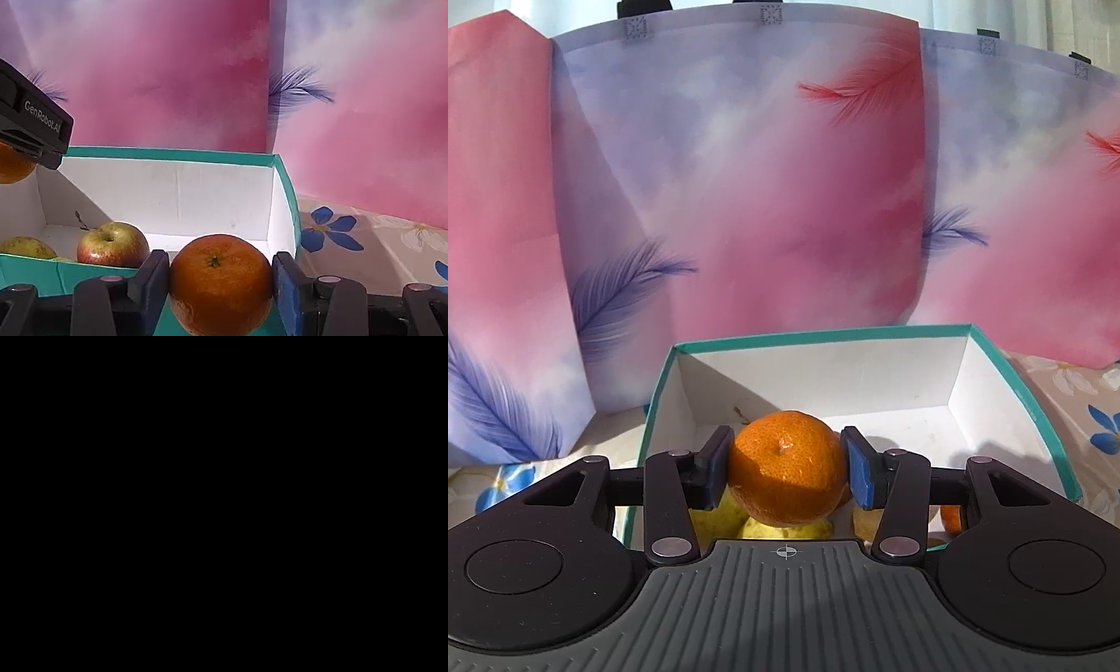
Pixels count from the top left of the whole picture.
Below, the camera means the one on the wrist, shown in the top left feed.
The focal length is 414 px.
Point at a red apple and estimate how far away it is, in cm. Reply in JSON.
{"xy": [114, 243], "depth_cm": 36.1}
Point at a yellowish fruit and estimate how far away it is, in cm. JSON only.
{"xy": [26, 246], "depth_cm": 34.3}
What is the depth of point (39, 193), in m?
0.46
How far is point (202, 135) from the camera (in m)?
0.55
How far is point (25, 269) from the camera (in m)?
0.25
